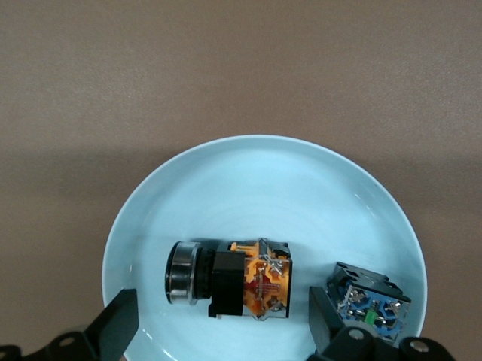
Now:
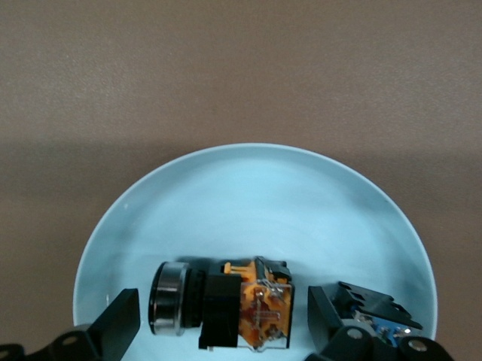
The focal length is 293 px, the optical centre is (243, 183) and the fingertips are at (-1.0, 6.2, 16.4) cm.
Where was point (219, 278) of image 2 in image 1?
[225, 254]
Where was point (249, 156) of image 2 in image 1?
[254, 146]
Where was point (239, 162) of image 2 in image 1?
[244, 152]
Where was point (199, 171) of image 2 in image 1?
[209, 161]
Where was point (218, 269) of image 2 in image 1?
[225, 248]
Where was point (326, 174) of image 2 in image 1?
[323, 163]
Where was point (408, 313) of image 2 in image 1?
[400, 290]
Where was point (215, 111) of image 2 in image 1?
[222, 108]
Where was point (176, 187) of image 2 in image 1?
[188, 176]
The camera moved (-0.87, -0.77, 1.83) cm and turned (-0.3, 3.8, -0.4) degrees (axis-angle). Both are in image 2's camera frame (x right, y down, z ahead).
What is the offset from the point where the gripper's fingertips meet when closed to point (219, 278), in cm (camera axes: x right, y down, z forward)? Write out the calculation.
In image 1: (225, 254)
Lens distortion: small
With the camera's turn undone = (225, 254) rotated by (0.3, -3.8, 0.4) degrees = (205, 253)
Shift in y = 253 - 278 = -25 px
Pixels from centre = 253 - 183 = 70 px
Depth = (focal length * move down - pixels from centre * move ahead) / shift = (293 * (-0.77) - 70 * 1.83) / (-25) = (-225.61 - 128.1) / (-25) = -353.71 / (-25) = 14.1 cm
Right of the camera = (x - centre x) * depth / focal length = (219 - 243) * 14.1 / 293 = -1.2 cm
Down from the camera = (y - centre y) * depth / focal length = (278 - 183) * 14.1 / 293 = 4.6 cm
From the fingertips = (right, down, depth) - fingertips = (-1.2, 4.6, 14.1) - (-1.0, 6.2, 16.4) = (-0.2, -1.6, -2.3) cm
Between the fingers? no
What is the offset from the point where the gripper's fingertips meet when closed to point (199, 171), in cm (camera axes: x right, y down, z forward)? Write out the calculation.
In image 1: (209, 161)
Lens distortion: small
With the camera's turn undone = (209, 161) rotated by (0.3, -3.8, 0.4) degrees = (189, 159)
Shift in y = 159 - 171 = -12 px
Pixels from centre = 159 - 183 = -24 px
Depth = (focal length * move down - pixels from centre * move ahead) / shift = (293 * (-0.77) - (-24) * 1.83) / (-12) = (-225.61 - (-43.92)) / (-12) = -181.69 / (-12) = 15.1 cm
Right of the camera = (x - centre x) * depth / focal length = (199 - 243) * 15.1 / 293 = -2.3 cm
Down from the camera = (y - centre y) * depth / focal length = (171 - 183) * 15.1 / 293 = -0.6 cm
From the fingertips = (right, down, depth) - fingertips = (-2.3, -0.6, 15.1) - (-1.0, 6.2, 16.4) = (-1.3, -6.8, -1.3) cm
Between the fingers? no
